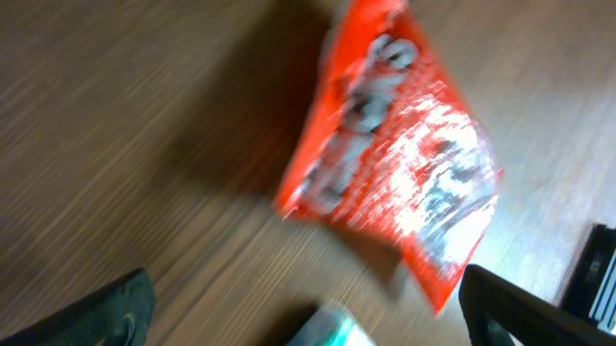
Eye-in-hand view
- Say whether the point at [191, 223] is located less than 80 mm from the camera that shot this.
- No.
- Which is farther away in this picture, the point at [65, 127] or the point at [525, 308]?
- The point at [65, 127].
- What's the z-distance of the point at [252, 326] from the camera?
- 157 mm.
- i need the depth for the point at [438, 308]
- 180 mm.
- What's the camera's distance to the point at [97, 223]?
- 123 mm.
